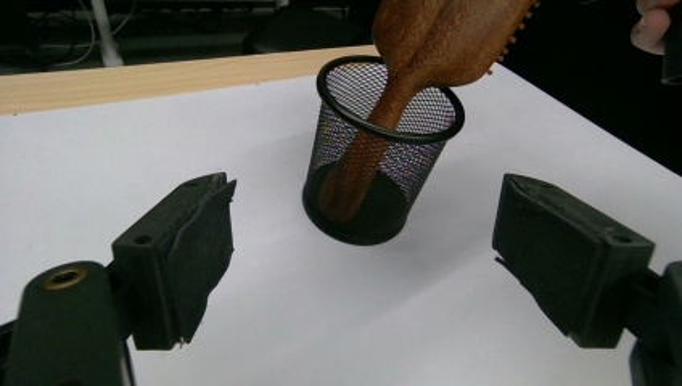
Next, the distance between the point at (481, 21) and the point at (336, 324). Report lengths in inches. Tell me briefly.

~7.4 inches

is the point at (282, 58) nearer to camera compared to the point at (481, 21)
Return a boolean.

false

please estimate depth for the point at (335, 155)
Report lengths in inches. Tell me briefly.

Around 8.2 inches.

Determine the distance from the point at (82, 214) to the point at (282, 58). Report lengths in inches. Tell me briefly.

Somewhere around 12.6 inches.

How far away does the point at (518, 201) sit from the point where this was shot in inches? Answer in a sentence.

That's 3.5 inches.

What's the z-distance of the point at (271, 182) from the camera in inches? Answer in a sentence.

Its depth is about 10.7 inches.

